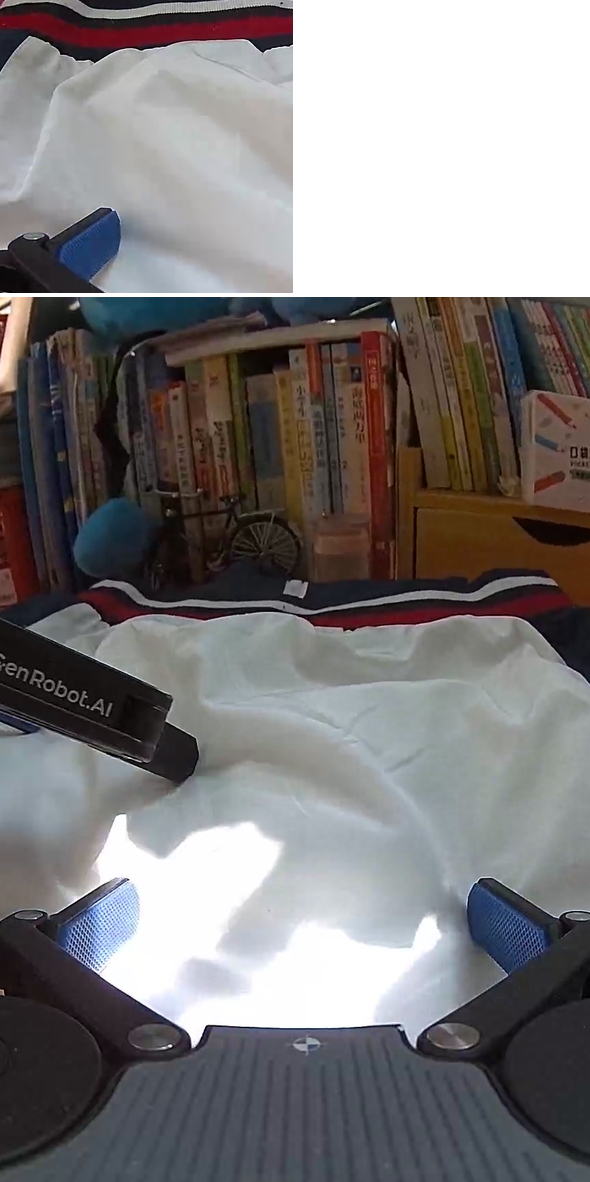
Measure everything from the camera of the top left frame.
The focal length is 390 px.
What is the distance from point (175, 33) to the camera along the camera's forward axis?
19.7cm

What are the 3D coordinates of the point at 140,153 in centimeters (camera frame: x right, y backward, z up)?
(-0.2, -15.5, -0.3)

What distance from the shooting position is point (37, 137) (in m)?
0.171

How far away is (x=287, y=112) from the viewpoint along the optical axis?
148mm

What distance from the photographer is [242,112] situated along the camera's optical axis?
154 millimetres

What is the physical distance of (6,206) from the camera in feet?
0.478

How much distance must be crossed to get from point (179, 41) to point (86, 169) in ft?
0.269

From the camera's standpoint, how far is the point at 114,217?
5.44 inches

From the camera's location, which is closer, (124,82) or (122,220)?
(122,220)

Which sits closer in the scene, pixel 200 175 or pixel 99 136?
pixel 200 175

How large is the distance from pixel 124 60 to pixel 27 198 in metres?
0.081

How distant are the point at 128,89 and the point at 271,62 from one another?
0.225 ft

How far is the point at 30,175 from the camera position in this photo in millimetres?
153

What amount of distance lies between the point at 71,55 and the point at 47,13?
0.032 m

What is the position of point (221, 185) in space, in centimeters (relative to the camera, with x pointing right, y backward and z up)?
(2.7, -14.0, -1.4)

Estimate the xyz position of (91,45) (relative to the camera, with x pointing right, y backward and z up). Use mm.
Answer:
(-30, -199, 52)

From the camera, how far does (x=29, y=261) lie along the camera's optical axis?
9.0 centimetres

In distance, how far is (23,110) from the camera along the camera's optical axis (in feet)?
0.575

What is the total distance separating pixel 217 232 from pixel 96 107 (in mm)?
77

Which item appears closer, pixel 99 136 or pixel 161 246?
pixel 161 246
